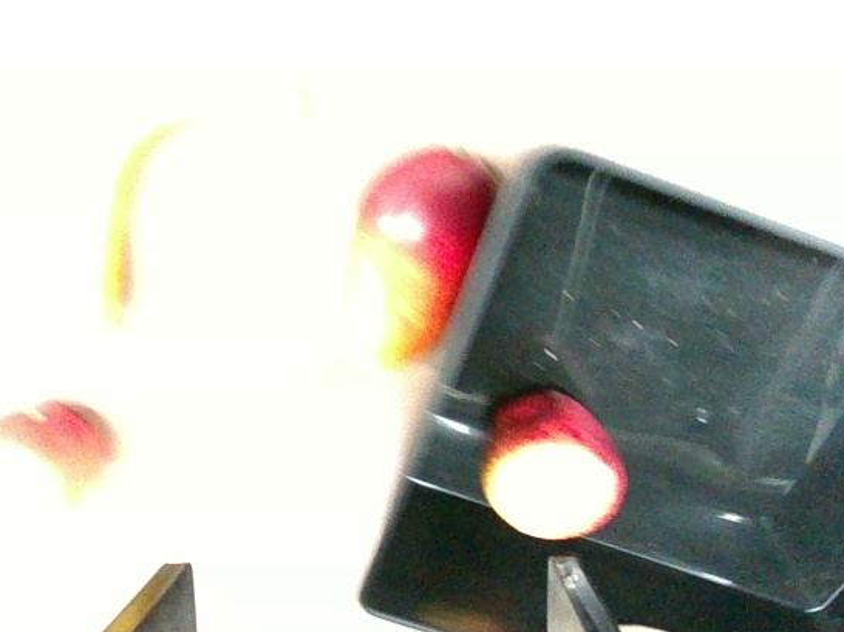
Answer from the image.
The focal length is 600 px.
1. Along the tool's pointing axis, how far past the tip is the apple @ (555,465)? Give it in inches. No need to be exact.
5 inches
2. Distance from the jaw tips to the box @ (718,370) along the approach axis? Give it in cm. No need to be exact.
17 centimetres
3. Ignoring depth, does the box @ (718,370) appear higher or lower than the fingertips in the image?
Higher
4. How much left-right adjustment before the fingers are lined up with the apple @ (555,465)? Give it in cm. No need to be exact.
Right: 8 centimetres
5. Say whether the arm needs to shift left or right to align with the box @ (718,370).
Right
